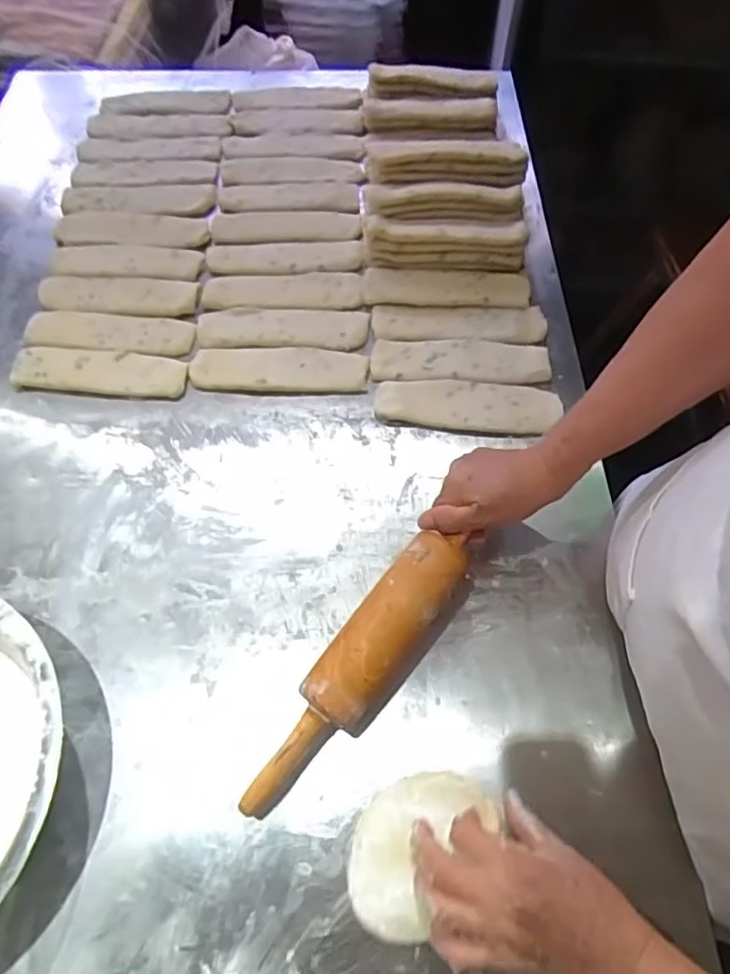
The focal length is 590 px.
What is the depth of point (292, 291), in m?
0.73
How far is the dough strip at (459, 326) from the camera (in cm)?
70.5
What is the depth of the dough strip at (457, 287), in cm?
72.9
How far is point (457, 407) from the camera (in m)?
0.65
